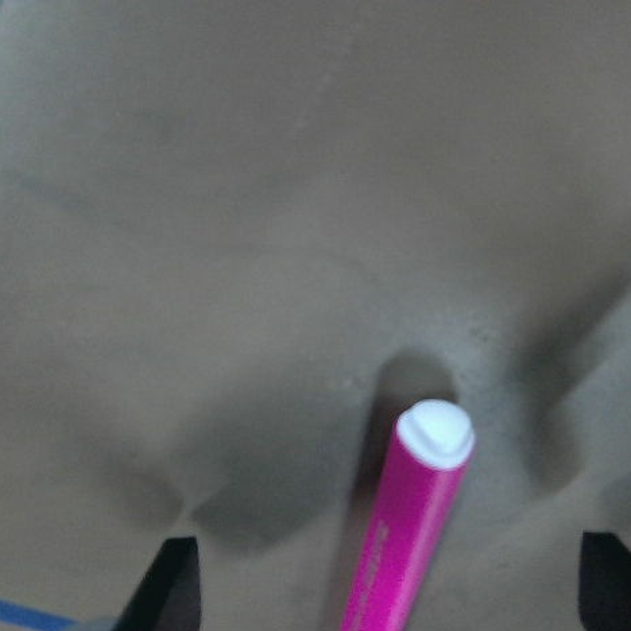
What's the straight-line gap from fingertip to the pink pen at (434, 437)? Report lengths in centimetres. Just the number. 5.6
